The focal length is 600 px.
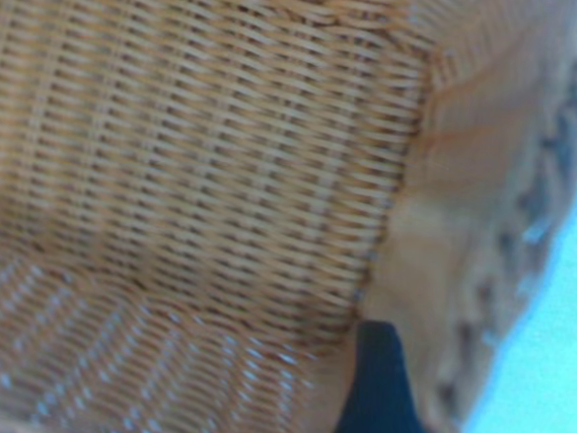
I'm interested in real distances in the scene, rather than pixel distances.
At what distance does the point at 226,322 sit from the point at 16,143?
0.111 m

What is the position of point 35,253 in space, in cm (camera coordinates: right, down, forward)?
(-10.3, 1.5, 24.5)

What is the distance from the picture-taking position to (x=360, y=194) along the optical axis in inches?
8.89

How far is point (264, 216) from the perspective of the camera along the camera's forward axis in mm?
236

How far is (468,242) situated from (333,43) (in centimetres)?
10.3

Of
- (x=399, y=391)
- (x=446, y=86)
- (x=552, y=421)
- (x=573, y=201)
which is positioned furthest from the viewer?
(x=552, y=421)

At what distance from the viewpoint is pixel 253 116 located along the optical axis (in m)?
0.232

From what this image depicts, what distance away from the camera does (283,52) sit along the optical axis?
227mm

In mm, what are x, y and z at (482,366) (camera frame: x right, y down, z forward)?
(46, 35, 143)

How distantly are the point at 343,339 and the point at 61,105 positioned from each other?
14.5 centimetres

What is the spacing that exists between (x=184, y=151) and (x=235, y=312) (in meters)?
0.067

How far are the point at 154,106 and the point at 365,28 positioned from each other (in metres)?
0.087

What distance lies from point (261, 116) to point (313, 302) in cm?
7.5

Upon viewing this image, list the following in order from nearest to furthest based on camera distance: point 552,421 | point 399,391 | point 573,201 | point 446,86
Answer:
1. point 399,391
2. point 573,201
3. point 446,86
4. point 552,421

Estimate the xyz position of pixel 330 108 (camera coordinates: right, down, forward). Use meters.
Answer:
(0.016, -0.040, 0.225)

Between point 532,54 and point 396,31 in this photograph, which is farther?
point 396,31

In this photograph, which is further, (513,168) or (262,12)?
(262,12)

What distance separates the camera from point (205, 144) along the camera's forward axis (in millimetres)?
235

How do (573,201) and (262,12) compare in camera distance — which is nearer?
(573,201)

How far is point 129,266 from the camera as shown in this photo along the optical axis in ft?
0.790

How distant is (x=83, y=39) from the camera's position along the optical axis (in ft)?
0.781

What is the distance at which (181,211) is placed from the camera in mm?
240

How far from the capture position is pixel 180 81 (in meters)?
0.235
